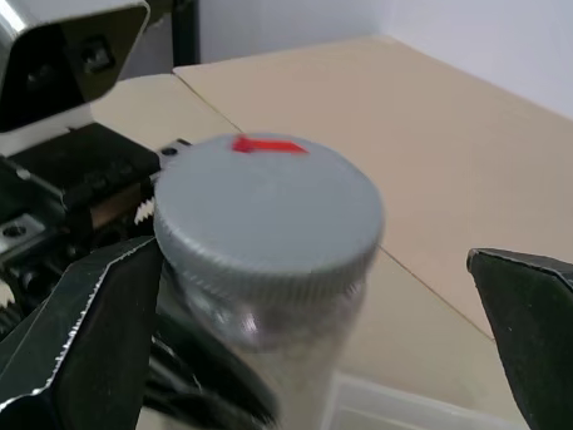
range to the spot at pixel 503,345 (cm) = 9
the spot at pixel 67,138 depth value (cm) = 16
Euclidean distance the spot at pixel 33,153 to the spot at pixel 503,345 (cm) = 14
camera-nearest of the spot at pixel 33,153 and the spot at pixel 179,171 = spot at pixel 179,171
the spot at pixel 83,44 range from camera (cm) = 12
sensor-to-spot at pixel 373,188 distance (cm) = 11
